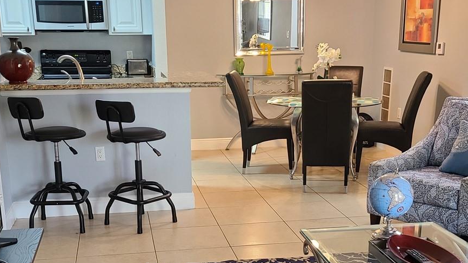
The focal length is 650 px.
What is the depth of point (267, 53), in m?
7.491
